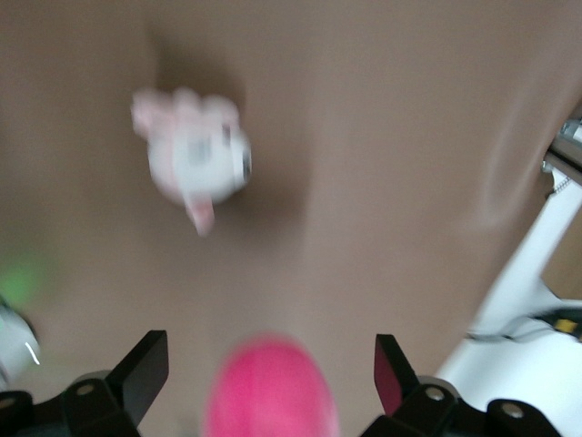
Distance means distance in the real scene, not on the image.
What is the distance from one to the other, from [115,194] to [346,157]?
0.372 metres

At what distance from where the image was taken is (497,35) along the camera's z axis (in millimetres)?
445

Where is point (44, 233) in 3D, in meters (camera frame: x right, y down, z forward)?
(-0.428, 0.019, 0.599)

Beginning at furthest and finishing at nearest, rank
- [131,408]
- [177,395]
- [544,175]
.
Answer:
[177,395] → [544,175] → [131,408]

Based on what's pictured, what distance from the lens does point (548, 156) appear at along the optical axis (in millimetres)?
534

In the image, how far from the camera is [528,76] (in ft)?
1.555

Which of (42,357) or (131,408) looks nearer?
(131,408)

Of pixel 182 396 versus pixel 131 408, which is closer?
pixel 131 408

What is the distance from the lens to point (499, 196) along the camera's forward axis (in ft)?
1.910

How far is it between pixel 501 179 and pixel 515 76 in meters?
0.162

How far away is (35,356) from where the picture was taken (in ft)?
2.505

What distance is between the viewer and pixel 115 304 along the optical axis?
69.4 cm

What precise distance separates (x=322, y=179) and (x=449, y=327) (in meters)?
0.464

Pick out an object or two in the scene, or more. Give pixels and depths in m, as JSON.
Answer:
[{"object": "pale pink-and-white puppy plush", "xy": [193, 161], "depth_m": 0.396}, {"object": "toy", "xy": [269, 392], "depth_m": 0.291}]

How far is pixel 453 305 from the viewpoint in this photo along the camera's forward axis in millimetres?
725

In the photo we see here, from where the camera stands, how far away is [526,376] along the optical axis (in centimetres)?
87.9

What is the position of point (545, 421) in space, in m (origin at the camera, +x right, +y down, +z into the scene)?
(0.069, 0.054, 0.096)

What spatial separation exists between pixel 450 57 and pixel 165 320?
0.682 meters
